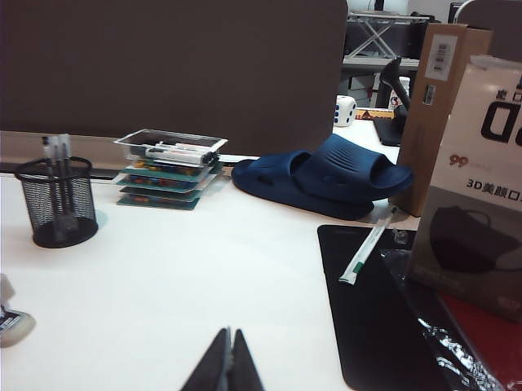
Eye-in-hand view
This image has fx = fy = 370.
Operator: For alignment with the mask box at [466, 254], what lateral step should the arm take?
[a] right 22.0 cm [b] left 22.0 cm
Robot: [a]
Operator: What distance along the pointing axis separates the jaws from the mask box at [466, 254]?
[a] 41.7 cm [b] 25.0 cm
Robot: [b]
